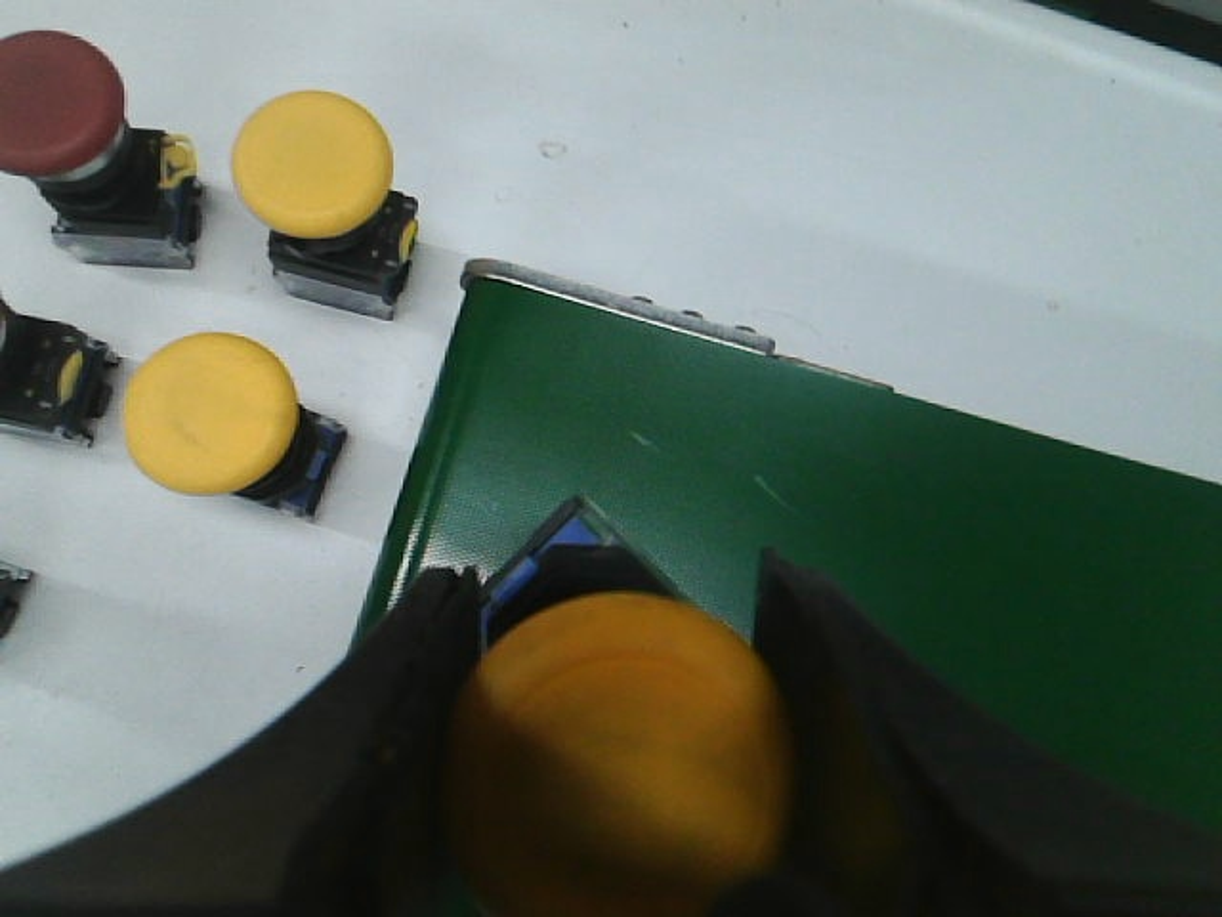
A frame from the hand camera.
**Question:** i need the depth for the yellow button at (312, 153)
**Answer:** 9 inches

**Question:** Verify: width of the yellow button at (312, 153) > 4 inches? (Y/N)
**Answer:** N

